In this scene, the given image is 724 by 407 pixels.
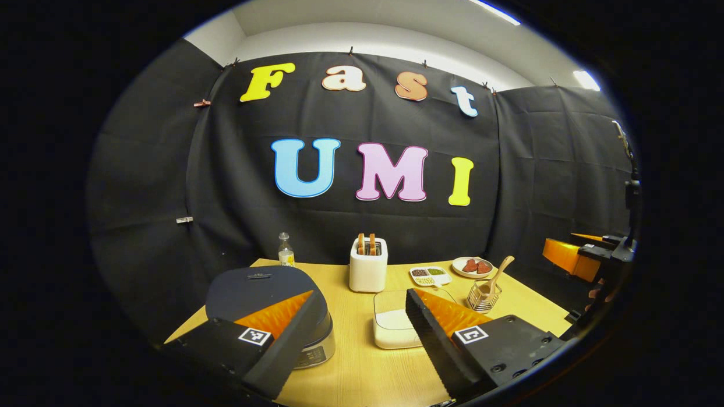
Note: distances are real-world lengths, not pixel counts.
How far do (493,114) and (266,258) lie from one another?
158.1 cm

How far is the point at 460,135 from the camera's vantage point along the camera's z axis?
2.777 ft

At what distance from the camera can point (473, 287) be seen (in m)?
0.434

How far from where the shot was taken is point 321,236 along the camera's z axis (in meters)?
0.842

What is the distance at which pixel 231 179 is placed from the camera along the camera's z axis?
29.07 inches

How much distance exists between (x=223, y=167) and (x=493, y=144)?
1.481m

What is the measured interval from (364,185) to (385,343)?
716 mm

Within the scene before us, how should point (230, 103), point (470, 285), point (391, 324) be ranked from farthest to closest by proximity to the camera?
point (230, 103) > point (470, 285) > point (391, 324)

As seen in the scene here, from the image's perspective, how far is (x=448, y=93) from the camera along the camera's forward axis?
811 millimetres

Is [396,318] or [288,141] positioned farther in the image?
[288,141]

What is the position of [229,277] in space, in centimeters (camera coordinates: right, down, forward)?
(-28.6, 17.9, 29.6)

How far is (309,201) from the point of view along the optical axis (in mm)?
831

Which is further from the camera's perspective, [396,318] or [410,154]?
[410,154]

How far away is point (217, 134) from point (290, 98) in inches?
17.73

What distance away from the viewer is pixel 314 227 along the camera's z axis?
0.837 m

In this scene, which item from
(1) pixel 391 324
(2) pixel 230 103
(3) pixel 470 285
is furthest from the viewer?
(2) pixel 230 103

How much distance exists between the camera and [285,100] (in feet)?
2.536

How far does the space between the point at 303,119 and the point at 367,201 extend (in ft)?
1.821

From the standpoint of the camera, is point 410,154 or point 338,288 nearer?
point 338,288

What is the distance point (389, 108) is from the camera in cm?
83.0

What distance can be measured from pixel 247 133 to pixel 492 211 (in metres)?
1.433

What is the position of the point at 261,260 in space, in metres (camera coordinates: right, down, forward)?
(-0.486, 0.312, 0.770)

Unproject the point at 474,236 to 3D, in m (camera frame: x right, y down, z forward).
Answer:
(0.645, 0.211, 0.906)
